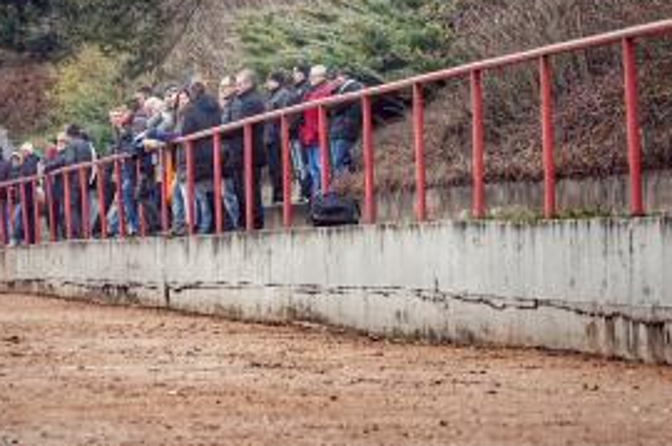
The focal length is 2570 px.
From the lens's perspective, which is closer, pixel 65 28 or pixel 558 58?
pixel 558 58

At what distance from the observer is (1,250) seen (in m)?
45.4

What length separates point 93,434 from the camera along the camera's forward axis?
451 inches

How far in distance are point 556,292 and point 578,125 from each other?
245 inches

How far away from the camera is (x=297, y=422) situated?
1203cm

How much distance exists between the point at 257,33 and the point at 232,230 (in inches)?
493

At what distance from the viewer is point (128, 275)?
32.8m

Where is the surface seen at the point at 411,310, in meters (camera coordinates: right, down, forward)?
(0.61, 0.70, 20.57)

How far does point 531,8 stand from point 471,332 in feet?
30.2

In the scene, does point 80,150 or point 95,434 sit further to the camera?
point 80,150

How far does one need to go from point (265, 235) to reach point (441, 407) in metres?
12.7

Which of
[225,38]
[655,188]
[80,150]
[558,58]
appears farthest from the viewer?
[225,38]

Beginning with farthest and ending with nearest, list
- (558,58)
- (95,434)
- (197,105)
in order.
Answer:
(197,105) → (558,58) → (95,434)

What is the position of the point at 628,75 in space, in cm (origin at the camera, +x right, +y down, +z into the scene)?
(194, -97, 1717)

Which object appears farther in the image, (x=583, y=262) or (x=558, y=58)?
(x=558, y=58)

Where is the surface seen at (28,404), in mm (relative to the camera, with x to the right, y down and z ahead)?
(-1604, 948, 13372)

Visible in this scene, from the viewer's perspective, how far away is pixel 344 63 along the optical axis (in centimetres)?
3290

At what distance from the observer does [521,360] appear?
54.6 ft

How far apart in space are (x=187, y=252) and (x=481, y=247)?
35.2 feet

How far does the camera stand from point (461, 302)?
19361 millimetres

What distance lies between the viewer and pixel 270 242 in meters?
25.2

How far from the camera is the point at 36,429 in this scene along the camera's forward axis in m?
11.8

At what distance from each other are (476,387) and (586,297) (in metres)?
3.02
